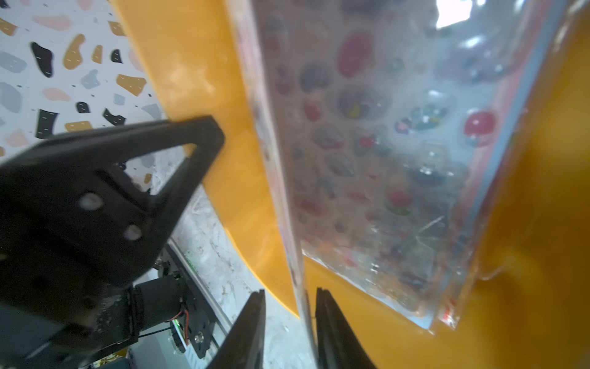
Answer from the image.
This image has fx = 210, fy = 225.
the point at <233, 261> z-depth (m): 0.276
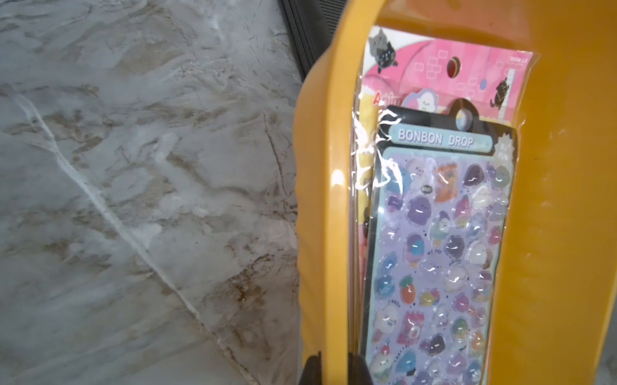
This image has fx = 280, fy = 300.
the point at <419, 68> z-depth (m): 0.118
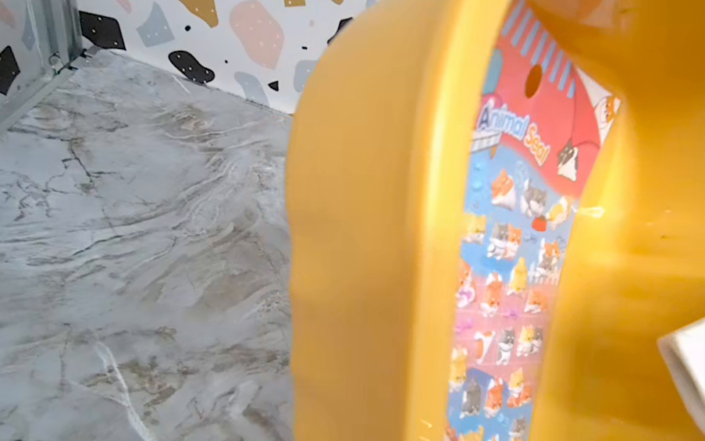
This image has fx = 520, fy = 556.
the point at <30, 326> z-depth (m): 0.344
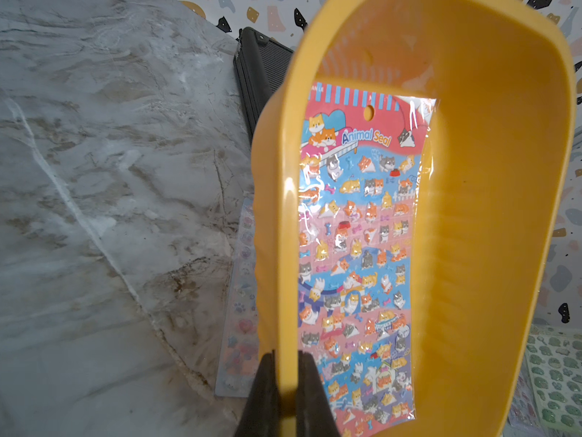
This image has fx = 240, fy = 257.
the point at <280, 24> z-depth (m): 0.479
